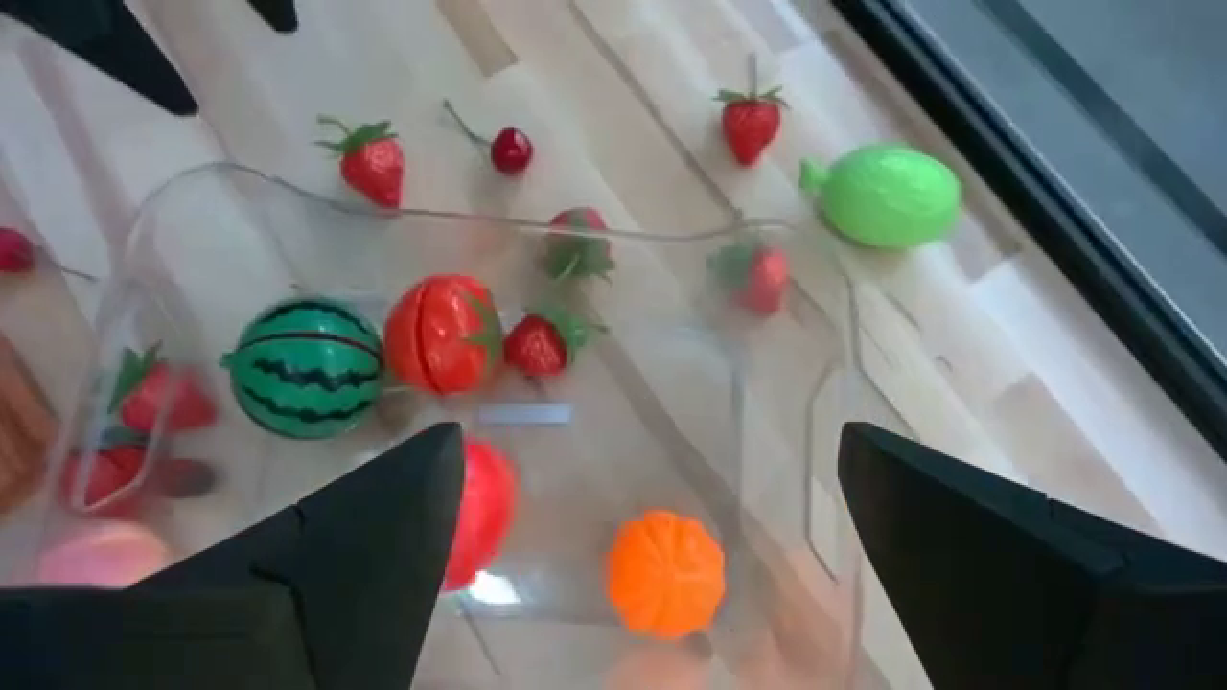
1. If someone pokes the right side of the orange fruit located at column 668, row 572 from the camera's perspective, does it slide farther or closer with respect to the tomato located at column 441, row 330?
closer
2. Which is nearer the right edge of the frame, the tomato located at column 441, row 330 or the orange fruit located at column 668, row 572?
the orange fruit
3. If pixels are streamed from the bottom row upward, does the striped watermelon located at column 303, row 365 arrive before the orange fruit located at column 668, row 572?
no
4. If the camera pans right, will the striped watermelon located at column 303, row 365 drift toward the middle of the frame?
no
